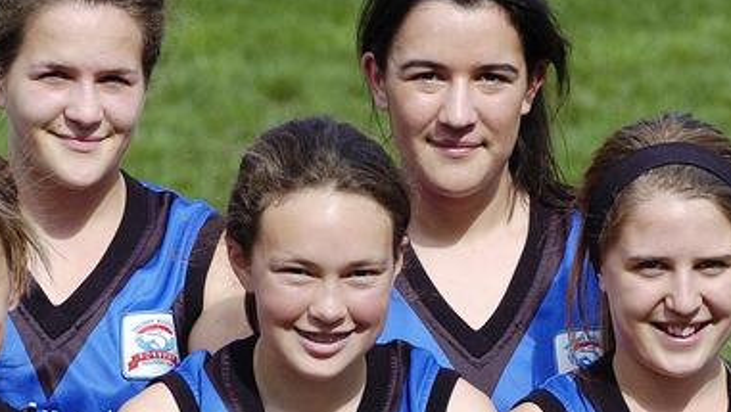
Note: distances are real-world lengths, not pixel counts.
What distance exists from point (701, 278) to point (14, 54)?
1725 millimetres

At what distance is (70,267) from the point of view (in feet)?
35.3

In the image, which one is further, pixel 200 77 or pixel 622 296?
pixel 200 77

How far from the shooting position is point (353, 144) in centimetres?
984

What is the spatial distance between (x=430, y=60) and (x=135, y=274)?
0.80 m

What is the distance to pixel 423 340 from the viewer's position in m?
10.7

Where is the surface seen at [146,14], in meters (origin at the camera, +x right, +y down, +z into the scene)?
(-0.48, -0.42, 10.87)

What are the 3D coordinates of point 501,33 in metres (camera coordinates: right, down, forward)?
(0.29, -0.37, 10.67)

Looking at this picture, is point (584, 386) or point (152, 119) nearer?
point (584, 386)

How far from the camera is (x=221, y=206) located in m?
19.7

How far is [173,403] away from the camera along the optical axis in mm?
9713

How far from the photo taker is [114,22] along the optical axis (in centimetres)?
1068

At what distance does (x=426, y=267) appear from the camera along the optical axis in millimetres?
10884

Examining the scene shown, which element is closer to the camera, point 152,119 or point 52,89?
point 52,89

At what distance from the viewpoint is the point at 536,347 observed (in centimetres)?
1077

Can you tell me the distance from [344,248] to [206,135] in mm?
12491

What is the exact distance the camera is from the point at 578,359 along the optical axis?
34.9ft

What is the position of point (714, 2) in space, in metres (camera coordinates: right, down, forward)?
(1.74, -1.01, 24.73)

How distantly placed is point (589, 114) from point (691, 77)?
983 millimetres

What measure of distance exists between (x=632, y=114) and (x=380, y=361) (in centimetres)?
1253

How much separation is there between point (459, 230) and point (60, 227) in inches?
34.9
